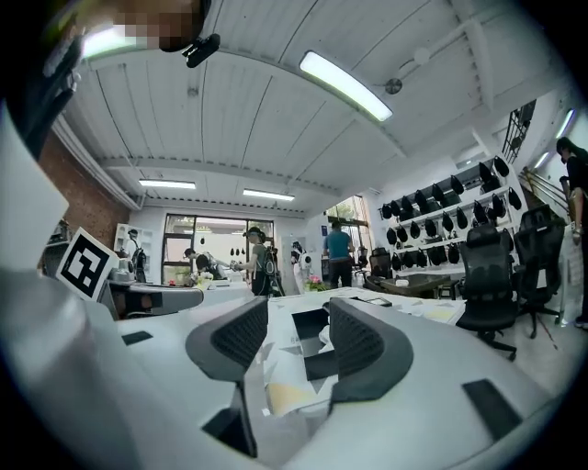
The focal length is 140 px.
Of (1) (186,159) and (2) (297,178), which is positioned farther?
(2) (297,178)

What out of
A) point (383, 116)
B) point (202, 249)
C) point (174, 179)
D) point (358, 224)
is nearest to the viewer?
point (383, 116)

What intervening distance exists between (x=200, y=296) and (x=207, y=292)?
1.440 metres

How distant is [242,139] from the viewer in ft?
6.075

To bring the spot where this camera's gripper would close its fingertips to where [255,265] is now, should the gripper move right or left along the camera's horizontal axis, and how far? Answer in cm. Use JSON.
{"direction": "left", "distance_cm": 48.3}

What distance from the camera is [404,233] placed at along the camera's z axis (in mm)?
1750

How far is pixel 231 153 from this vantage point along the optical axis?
2091 millimetres

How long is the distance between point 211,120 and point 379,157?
9.690ft

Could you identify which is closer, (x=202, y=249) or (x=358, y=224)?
(x=202, y=249)

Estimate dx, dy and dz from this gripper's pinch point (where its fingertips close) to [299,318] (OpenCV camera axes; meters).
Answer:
(0.019, 0.228, 0.295)

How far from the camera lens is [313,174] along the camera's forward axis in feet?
9.658

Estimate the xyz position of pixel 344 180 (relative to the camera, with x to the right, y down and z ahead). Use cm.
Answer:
(118.6, -122.9, 318.7)

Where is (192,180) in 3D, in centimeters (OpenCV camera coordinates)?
(-227.6, -112.0, 258.9)

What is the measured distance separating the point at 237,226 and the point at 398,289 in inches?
164.91

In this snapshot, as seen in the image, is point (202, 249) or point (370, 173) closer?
point (370, 173)

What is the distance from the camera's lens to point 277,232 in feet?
14.863

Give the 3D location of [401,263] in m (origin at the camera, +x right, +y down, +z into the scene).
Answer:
(1.613, 0.502, 1.785)

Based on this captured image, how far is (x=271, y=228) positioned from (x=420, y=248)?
397.2 cm

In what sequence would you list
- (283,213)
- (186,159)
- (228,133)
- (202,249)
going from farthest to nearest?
1. (283,213)
2. (202,249)
3. (186,159)
4. (228,133)

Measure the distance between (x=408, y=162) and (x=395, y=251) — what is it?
5.793ft

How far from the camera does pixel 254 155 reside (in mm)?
2221

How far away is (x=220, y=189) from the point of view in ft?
10.251

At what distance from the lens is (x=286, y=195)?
121.41 inches

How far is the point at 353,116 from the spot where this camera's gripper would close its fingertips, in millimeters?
2078

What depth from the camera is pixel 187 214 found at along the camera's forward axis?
11.574 feet

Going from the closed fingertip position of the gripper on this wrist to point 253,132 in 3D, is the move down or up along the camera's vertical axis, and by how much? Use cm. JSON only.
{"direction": "up", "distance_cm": 149.2}

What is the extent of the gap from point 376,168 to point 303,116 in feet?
6.693
